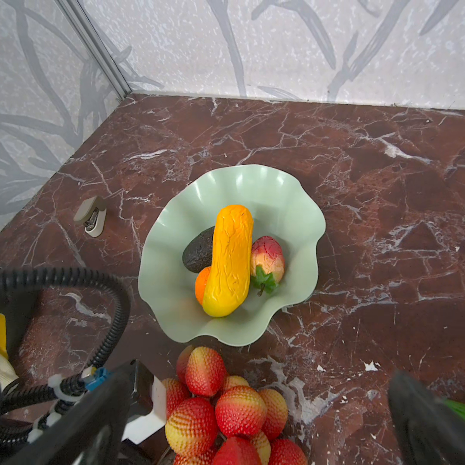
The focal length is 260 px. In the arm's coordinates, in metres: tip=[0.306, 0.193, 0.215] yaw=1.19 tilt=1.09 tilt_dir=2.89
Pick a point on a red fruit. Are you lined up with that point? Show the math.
Red fruit: pixel (241, 407)
Where the gripper would land if it went straight down: (305, 412)
Gap right in the picture ≈ -0.044 m
Gap up in the picture ≈ 0.001 m
Picture right, in the arm's axes = (cos(yaw), sin(yaw)) = (cos(1.19), sin(1.19)) = (0.372, 0.928)
Picture up, in the arm's axes = (-sin(yaw), cos(yaw)) = (-0.928, 0.372)
Move = gap right · picture right + gap up · picture up = -0.044 · (0.372, 0.928) + 0.001 · (-0.928, 0.372) = (-0.017, -0.040) m
New position = tip + move = (0.306, 0.193) + (-0.017, -0.040) = (0.289, 0.153) m
Distance to move = √((-0.017)² + (-0.040)²) = 0.043 m
Lined up (within 0.02 m)? 0.043 ≥ 0.02, so no
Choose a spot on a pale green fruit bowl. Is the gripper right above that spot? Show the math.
Pale green fruit bowl: pixel (254, 186)
Where the gripper would land if it went straight down: (305, 412)
Gap right in the picture ≈ -0.038 m
Gap up in the picture ≈ 0.245 m
Picture right, in the arm's axes = (cos(yaw), sin(yaw)) = (cos(1.19), sin(1.19)) = (0.372, 0.928)
Picture up, in the arm's axes = (-sin(yaw), cos(yaw)) = (-0.928, 0.372)
Move = gap right · picture right + gap up · picture up = -0.038 · (0.372, 0.928) + 0.245 · (-0.928, 0.372) = (-0.241, 0.056) m
New position = tip + move = (0.306, 0.193) + (-0.241, 0.056) = (0.065, 0.249) m
Distance to move = √((-0.241)² + 0.056²) = 0.247 m
Lined up (within 0.02 m)? 0.247 ≥ 0.02, so no
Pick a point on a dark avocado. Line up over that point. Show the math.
Dark avocado: pixel (197, 252)
Where the gripper would land if it went straight down: (305, 412)
Gap right in the picture ≈ -0.113 m
Gap up in the picture ≈ 0.157 m
Picture right, in the arm's axes = (cos(yaw), sin(yaw)) = (cos(1.19), sin(1.19)) = (0.372, 0.928)
Picture up, in the arm's axes = (-sin(yaw), cos(yaw)) = (-0.928, 0.372)
Move = gap right · picture right + gap up · picture up = -0.113 · (0.372, 0.928) + 0.157 · (-0.928, 0.372) = (-0.188, -0.046) m
New position = tip + move = (0.306, 0.193) + (-0.188, -0.046) = (0.118, 0.147) m
Distance to move = √((-0.188)² + (-0.046)²) = 0.194 m
Lined up before moving (within 0.02 m)? 0.194 ≥ 0.02, so no
